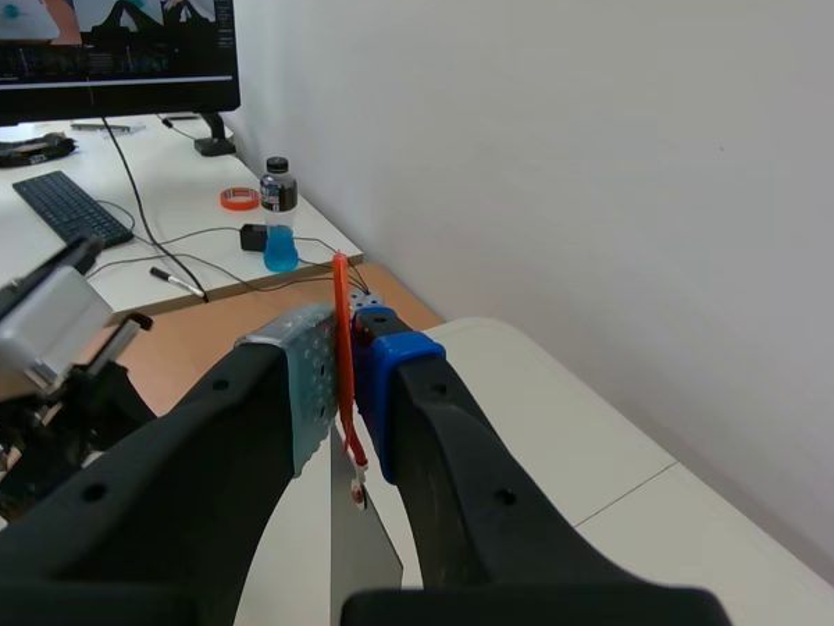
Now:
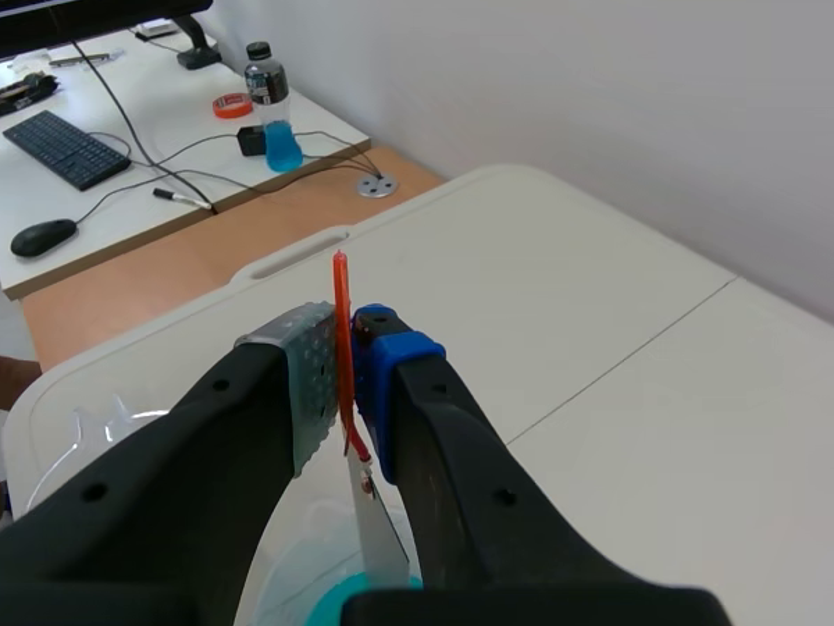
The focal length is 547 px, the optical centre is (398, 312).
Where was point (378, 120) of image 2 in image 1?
[374, 239]
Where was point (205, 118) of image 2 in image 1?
[210, 207]
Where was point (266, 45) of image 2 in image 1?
[285, 161]
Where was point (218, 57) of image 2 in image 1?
[233, 150]
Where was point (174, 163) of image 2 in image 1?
[175, 246]
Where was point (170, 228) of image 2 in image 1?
[160, 309]
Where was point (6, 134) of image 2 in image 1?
[15, 186]
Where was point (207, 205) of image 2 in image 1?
[200, 292]
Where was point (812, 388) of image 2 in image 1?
[734, 578]
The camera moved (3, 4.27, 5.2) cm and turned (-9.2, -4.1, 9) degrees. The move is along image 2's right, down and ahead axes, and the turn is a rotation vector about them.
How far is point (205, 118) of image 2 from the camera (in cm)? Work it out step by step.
In image 1: (210, 207)
Lens distortion: small
Corrected for the turn = (210, 207) rotated by (9.2, 4.1, -9) degrees = (225, 145)
Shift in y = 145 - 118 = 27 px
Pixels from centre = 145 - 312 = -167 px
Depth = (focal length * move down - pixels from centre * move ahead) / shift = (547 * 4.27 - (-167) * 5.2) / 27 = (2335.69 - (-868.4)) / 27 = 3204.09 / 27 = 118.7 cm
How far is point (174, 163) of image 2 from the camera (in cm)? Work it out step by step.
In image 1: (175, 246)
Lens distortion: small
Corrected for the turn = (175, 246) rotated by (9.2, 4.1, -9) degrees = (200, 191)
Shift in y = 191 - 163 = 28 px
Pixels from centre = 191 - 312 = -121 px
Depth = (focal length * move down - pixels from centre * move ahead) / shift = (547 * 4.27 - (-121) * 5.2) / 28 = (2335.69 - (-629.2)) / 28 = 2964.89 / 28 = 105.9 cm
